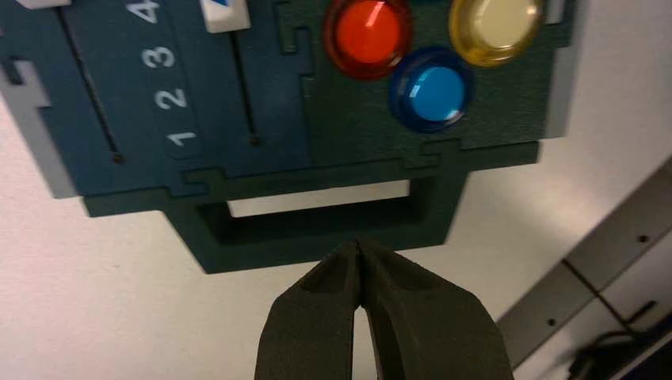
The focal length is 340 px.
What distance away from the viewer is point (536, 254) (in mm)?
280

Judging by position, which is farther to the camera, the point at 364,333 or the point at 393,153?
the point at 364,333

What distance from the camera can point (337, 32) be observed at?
11.7 cm

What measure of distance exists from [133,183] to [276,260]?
7.1 centimetres

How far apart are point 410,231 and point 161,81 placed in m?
0.123

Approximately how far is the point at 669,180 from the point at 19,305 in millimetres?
580

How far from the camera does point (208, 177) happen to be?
142 millimetres

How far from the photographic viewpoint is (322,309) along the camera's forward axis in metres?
0.079

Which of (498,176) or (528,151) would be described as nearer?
(528,151)

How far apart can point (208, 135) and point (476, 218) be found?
20.7cm

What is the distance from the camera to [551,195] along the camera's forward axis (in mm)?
258

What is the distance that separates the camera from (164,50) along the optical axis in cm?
12.1

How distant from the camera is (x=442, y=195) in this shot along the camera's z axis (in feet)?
0.506

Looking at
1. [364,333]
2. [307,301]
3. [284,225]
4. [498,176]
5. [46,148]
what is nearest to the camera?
[307,301]

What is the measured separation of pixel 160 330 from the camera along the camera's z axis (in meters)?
0.289

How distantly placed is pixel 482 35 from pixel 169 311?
29.3cm

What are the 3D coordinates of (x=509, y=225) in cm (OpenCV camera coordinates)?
(13.6, 2.6, 26.7)

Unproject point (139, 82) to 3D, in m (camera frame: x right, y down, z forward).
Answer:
(-0.072, -0.040, 0.125)

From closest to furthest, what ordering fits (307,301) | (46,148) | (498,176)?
(307,301) → (46,148) → (498,176)

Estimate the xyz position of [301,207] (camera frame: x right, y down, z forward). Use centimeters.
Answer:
(-2.4, 1.1, 24.9)

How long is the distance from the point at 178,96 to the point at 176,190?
0.039 metres

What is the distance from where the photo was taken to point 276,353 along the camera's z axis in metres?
0.069

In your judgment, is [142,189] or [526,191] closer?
[142,189]
